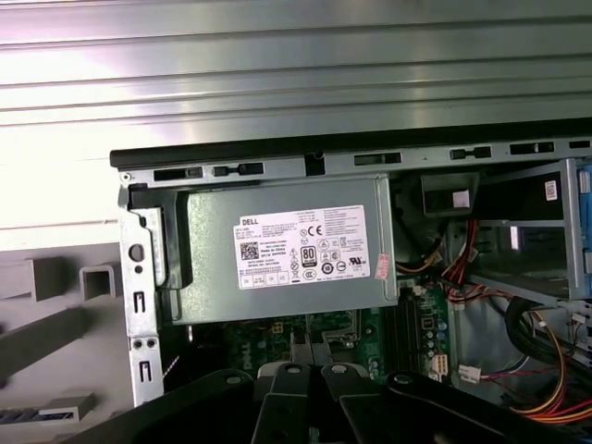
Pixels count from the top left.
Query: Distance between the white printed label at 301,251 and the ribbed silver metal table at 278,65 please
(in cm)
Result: About 23.6 cm.
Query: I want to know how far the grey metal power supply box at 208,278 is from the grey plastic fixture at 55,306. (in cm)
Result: About 24.0 cm.
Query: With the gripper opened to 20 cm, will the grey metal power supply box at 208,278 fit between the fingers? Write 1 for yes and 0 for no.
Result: 1
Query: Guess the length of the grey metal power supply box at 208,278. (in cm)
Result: About 11.9 cm.
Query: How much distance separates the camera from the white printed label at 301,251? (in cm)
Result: About 21.6 cm.
